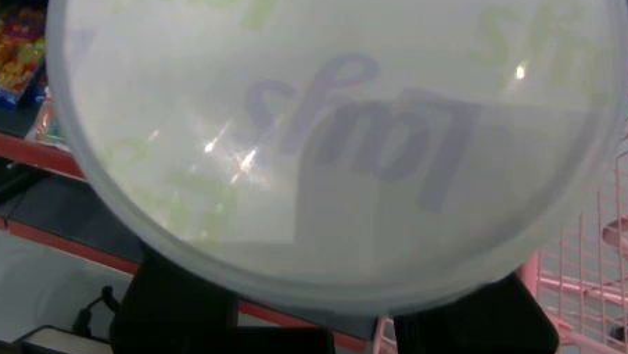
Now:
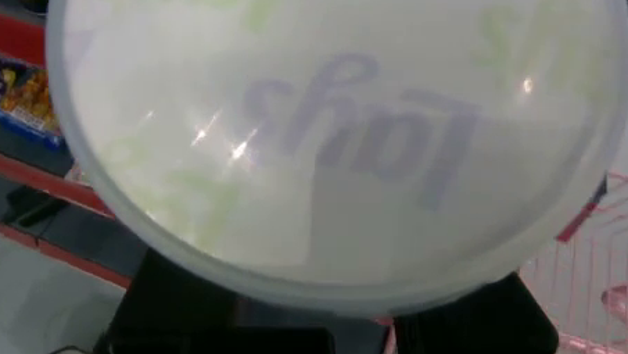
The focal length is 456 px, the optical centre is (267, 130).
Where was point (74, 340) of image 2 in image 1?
[53, 320]
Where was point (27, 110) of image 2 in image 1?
out of view
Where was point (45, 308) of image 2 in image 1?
[20, 292]
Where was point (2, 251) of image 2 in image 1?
out of view
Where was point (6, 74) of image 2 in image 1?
out of view
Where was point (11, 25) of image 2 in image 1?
out of view
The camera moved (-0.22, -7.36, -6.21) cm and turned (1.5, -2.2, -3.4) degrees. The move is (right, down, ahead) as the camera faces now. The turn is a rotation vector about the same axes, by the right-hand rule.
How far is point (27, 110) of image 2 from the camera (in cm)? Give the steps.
Match in image 1: out of view, so can't triangulate
Depth: about 83.7 cm
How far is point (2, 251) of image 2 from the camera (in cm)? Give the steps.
Match in image 1: out of view, so can't triangulate
Depth: about 123.4 cm
